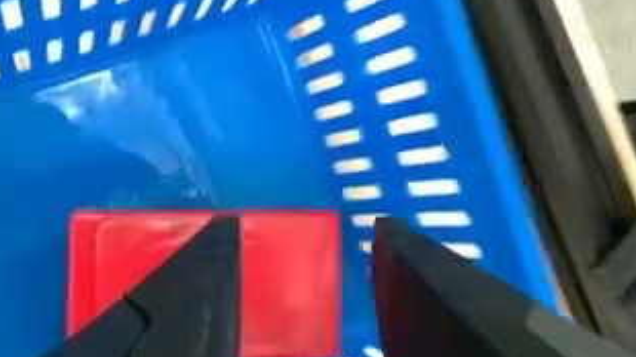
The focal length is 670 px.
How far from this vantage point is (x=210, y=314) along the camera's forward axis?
0.073 m

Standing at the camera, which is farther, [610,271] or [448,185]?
[610,271]

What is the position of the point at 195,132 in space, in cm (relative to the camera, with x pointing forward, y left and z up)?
(16.6, 3.1, 1.2)

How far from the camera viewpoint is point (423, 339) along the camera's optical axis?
8.5 cm

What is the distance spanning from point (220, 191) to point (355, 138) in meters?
0.036

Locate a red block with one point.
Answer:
(296, 280)

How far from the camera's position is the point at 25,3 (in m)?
0.110

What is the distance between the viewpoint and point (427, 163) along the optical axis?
0.149 meters

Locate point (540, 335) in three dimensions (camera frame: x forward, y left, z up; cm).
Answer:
(7.1, -2.2, -1.6)

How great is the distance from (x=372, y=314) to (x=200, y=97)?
0.235ft

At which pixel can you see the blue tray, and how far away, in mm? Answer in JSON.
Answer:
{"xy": [450, 128], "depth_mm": 139}

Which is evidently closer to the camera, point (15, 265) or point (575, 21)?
point (15, 265)

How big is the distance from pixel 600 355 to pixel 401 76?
0.283ft

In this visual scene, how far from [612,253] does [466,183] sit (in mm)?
69

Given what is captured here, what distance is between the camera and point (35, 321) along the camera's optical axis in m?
0.151

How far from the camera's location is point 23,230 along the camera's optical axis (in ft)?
0.490

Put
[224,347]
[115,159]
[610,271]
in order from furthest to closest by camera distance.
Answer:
[610,271]
[115,159]
[224,347]

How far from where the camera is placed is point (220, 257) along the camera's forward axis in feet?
0.289

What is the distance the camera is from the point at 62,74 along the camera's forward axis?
5.99 inches
